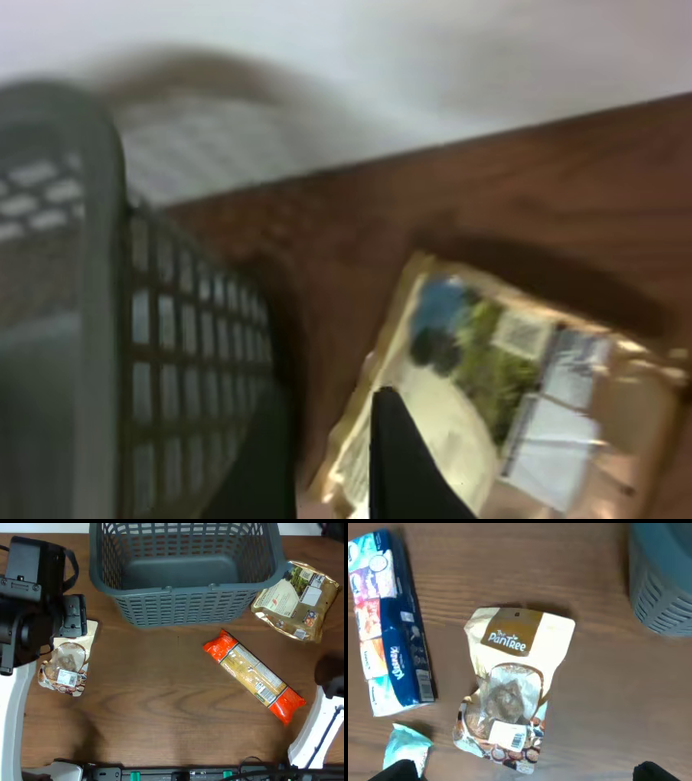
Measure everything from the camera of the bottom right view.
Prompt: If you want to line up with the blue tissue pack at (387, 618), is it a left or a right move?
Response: left

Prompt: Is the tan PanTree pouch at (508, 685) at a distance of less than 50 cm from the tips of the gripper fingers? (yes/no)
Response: yes

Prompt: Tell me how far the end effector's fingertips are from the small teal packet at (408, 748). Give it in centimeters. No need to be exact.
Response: about 37 cm

